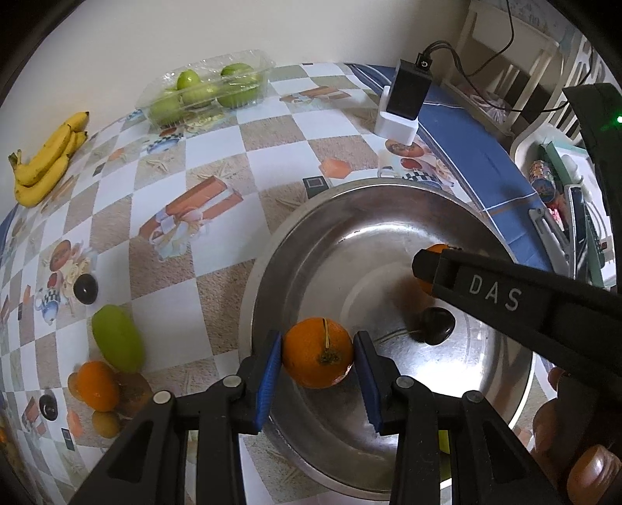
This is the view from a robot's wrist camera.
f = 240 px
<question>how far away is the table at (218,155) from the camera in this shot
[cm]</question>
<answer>21.4</answer>
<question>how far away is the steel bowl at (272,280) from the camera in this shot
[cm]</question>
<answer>14.5</answer>
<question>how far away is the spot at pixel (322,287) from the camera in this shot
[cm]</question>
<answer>16.9</answer>
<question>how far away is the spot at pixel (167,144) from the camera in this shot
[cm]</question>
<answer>22.0</answer>
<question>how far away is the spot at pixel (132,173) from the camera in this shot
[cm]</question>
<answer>20.2</answer>
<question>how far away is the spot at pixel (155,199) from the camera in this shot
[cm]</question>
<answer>19.0</answer>
